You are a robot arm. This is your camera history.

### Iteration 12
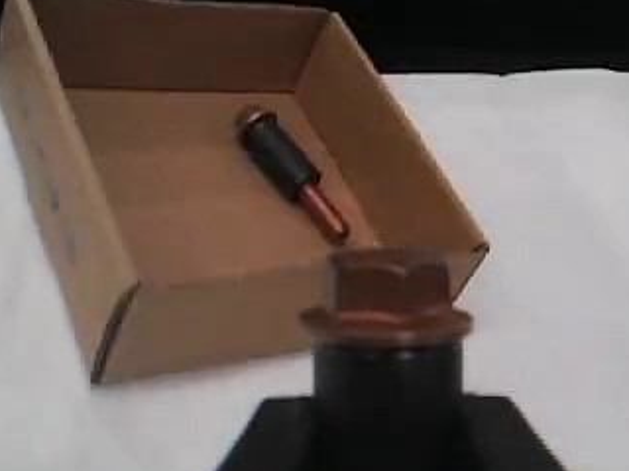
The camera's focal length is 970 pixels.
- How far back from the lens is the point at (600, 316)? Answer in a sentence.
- It's 0.438 metres away.

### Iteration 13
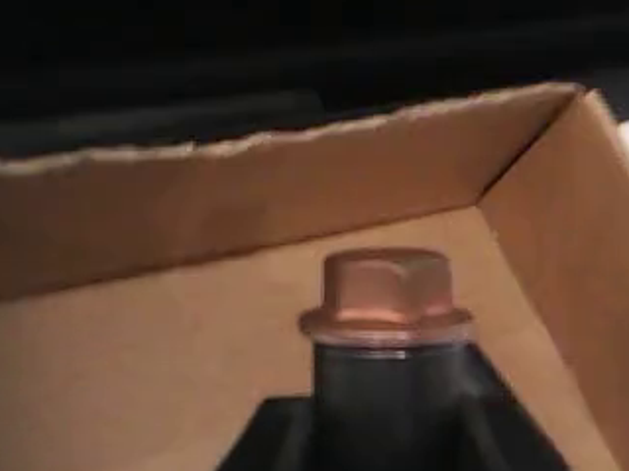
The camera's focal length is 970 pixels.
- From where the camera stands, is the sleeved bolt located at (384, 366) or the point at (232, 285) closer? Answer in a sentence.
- The sleeved bolt located at (384, 366) is nearer.
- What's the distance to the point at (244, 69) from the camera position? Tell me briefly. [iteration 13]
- 0.264 metres from the camera.
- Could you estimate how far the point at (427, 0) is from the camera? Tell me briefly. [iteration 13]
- Somewhere near 0.283 metres.
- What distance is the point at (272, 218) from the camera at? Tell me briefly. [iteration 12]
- Approximately 0.402 metres.
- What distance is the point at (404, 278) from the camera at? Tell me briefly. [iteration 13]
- 0.107 metres from the camera.
